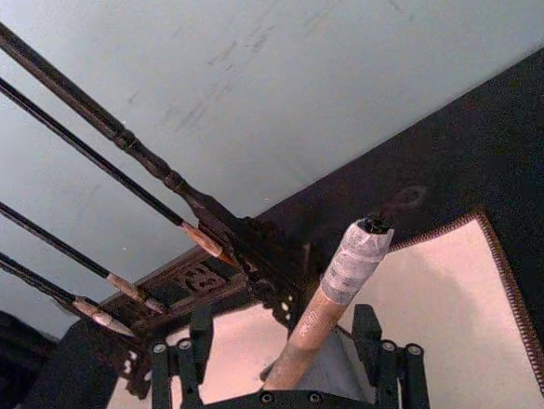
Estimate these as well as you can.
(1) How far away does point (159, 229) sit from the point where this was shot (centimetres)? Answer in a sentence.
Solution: I'd say 58.4 centimetres.
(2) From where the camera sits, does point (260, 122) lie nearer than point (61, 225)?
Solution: Yep
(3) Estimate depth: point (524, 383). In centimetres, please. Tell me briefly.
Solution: Estimated at 18.1 centimetres.
